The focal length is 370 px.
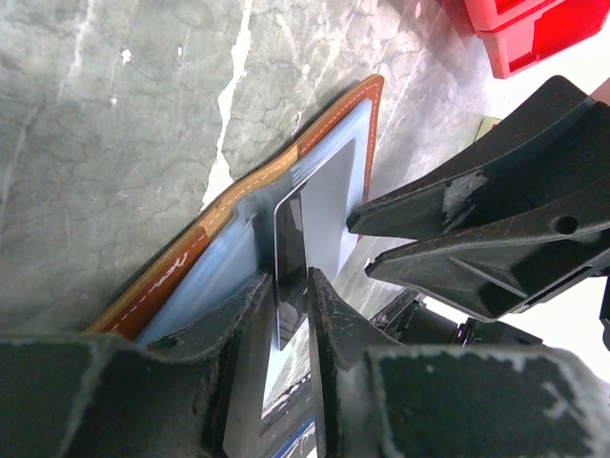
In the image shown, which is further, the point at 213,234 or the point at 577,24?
the point at 577,24

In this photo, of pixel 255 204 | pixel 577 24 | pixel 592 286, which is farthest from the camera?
pixel 592 286

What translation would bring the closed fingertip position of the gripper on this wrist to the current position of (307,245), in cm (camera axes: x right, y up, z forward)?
(0.0, 1.3, 0.5)

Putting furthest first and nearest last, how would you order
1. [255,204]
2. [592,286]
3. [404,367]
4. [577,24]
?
[592,286] → [577,24] → [255,204] → [404,367]

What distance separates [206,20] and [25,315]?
0.08 m

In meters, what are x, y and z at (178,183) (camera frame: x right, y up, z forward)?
(-0.033, 0.013, 0.099)

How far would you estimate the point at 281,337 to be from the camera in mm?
172

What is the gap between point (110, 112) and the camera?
7.6cm

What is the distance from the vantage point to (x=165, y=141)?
9.0 centimetres

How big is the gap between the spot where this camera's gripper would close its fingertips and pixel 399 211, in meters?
0.06

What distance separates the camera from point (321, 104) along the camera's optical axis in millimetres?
142

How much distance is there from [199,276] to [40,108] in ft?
0.19

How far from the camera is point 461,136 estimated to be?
1.297ft

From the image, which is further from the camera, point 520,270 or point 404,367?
point 520,270

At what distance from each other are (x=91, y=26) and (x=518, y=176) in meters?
0.19

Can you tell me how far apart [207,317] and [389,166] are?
0.17m

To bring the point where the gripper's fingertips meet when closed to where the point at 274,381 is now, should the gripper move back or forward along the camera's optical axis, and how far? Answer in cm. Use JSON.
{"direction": "forward", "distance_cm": 5.5}

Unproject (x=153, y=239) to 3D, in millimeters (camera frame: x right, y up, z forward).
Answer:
(-40, -2, 99)

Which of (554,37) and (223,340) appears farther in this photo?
(554,37)

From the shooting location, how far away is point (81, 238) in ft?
0.27

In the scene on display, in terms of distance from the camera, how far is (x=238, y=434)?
0.243 ft

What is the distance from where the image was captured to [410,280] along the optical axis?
6.84 inches

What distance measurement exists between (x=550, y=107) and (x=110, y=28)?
0.603 feet

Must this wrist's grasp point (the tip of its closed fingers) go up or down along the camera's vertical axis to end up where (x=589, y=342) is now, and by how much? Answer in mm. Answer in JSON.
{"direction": "down", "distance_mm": 160}

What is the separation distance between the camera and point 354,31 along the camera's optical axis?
0.14 metres

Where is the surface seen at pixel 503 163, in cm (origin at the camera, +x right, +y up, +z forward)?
(9.7, 3.3, 17.9)

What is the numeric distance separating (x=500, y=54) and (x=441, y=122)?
7.8cm
